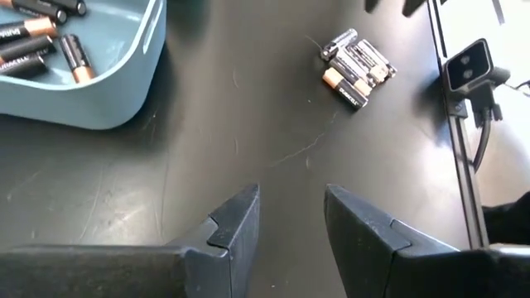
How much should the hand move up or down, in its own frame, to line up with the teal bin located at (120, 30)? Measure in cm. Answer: 7.6 cm up
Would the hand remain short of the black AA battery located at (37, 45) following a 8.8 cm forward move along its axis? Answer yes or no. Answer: yes
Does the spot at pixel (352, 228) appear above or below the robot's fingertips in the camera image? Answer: below
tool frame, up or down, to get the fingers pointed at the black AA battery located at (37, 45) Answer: up
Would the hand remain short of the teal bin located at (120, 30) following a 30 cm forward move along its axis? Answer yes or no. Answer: no
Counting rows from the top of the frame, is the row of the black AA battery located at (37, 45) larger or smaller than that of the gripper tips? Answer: smaller
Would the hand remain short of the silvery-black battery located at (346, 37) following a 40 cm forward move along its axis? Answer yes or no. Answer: no
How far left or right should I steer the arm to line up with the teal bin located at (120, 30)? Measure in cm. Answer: 13.8 cm to the left
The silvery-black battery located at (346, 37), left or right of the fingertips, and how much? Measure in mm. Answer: 72 mm to the right
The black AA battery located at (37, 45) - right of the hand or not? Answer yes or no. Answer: no
